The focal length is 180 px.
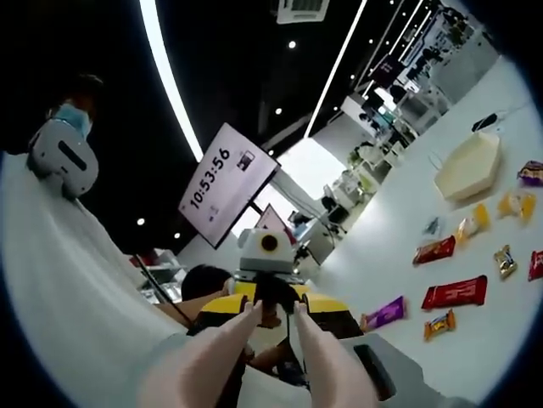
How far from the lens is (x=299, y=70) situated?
284.0 centimetres

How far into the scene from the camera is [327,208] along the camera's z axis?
2593 millimetres

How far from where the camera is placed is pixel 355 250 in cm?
53.0

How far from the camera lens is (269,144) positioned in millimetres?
4488

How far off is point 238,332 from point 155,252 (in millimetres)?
3868

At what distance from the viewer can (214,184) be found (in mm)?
871

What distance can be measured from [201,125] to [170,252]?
7.912ft

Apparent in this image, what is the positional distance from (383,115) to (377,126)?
1.706 ft

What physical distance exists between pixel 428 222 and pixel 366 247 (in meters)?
0.238

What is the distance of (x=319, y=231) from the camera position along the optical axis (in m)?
2.411

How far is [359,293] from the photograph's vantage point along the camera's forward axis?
1.066 feet

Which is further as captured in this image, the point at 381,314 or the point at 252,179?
the point at 252,179

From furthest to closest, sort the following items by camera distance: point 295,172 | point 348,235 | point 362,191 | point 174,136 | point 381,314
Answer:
1. point 295,172
2. point 362,191
3. point 174,136
4. point 348,235
5. point 381,314

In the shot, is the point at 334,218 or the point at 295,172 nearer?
the point at 334,218

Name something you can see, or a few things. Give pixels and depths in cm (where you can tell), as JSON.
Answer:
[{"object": "red bar", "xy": [454, 292]}, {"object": "purple packet", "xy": [383, 313], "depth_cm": 19.9}, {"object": "cream hexagonal container", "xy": [469, 166]}, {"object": "screen", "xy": [227, 183], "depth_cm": 84.5}]

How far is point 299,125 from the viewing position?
473.0 centimetres

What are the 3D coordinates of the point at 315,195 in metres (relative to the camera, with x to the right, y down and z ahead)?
(1.162, -0.462, 5.105)

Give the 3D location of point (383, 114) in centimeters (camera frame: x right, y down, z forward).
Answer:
(233.8, -207.7, 292.5)
